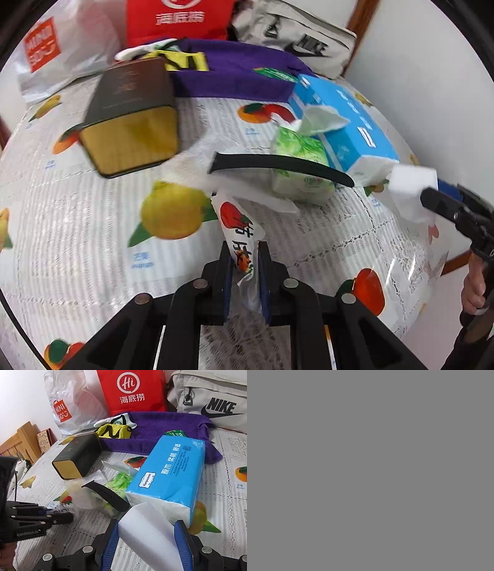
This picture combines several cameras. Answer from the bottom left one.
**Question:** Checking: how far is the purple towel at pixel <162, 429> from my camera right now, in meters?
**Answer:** Depth: 0.405 m.

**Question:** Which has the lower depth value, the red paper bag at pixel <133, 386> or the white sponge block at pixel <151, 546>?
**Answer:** Should be the white sponge block.

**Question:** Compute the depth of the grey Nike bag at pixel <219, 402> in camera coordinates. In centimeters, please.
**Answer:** Depth: 31.3 cm.

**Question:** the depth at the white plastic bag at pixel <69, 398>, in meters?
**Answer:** It's about 0.460 m away.

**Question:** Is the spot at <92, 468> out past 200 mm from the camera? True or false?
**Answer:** true

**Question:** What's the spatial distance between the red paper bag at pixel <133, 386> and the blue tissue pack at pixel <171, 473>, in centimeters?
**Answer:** roughly 40.8 cm

